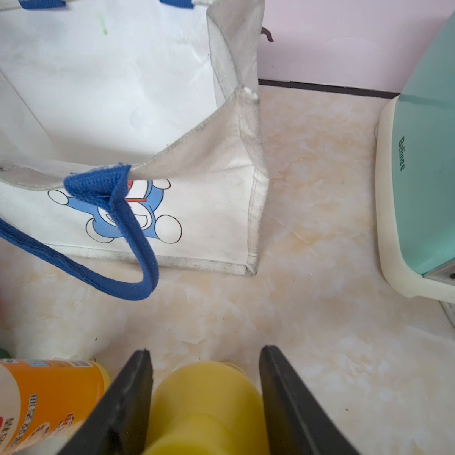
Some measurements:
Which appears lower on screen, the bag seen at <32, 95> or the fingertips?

The fingertips are lower in the photo.

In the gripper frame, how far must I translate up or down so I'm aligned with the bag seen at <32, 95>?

Shift 75mm up.

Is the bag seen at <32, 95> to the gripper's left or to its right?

The answer is left.

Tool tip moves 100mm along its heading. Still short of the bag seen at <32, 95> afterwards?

Yes

